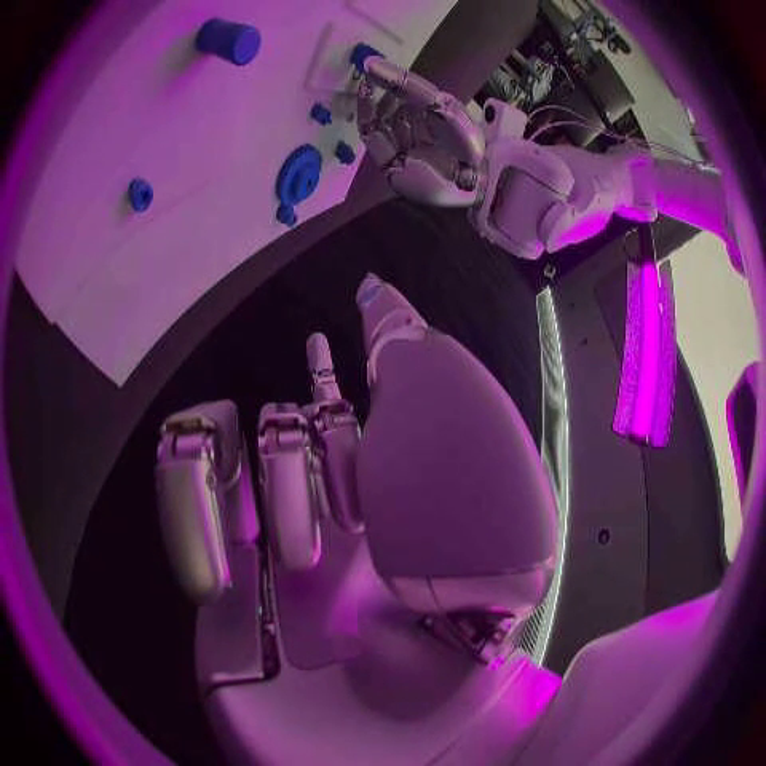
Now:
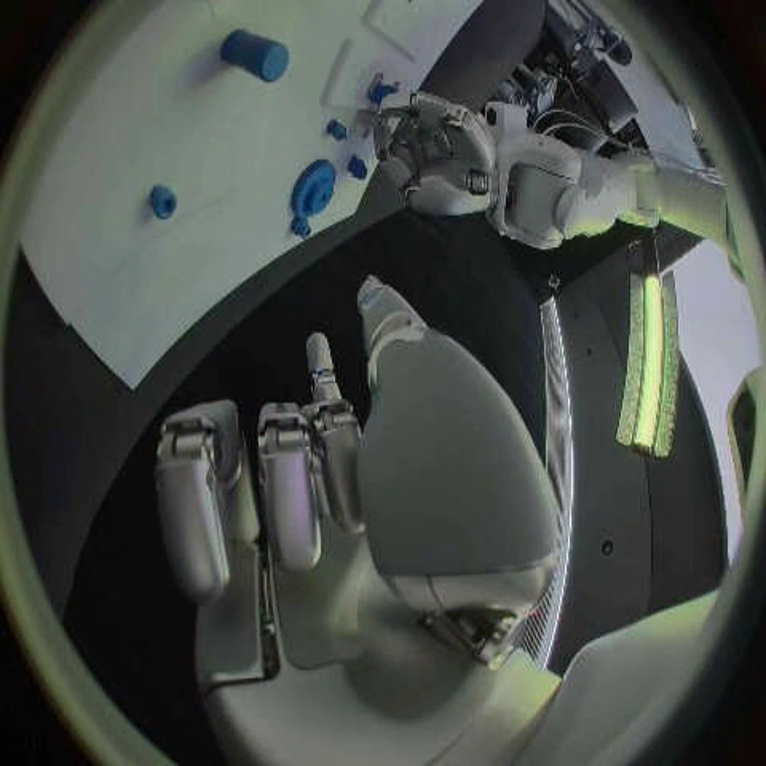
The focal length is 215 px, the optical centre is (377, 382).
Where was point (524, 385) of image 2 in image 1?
[521, 376]
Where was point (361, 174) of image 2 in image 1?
[349, 160]
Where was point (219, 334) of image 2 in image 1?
[207, 327]
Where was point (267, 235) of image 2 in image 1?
[253, 223]
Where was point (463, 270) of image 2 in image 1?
[458, 259]
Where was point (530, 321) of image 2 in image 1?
[527, 311]
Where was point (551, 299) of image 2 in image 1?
[546, 288]
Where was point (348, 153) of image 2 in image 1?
[334, 138]
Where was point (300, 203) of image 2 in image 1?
[285, 190]
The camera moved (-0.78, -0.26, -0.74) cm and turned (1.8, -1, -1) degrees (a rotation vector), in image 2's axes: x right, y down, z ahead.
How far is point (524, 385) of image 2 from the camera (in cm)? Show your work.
In image 1: (521, 376)
Lens distortion: too large to triangulate
Depth ≈ 130.5 cm
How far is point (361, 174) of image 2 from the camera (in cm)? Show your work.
In image 1: (349, 160)
Lens distortion: small
Without the rotation = (349, 160) rotated by (-1.8, 1, 1) degrees = (357, 174)
Parallax in x = 357 - 361 = -4 px, too small to triangulate
Depth ≈ 23.0 cm
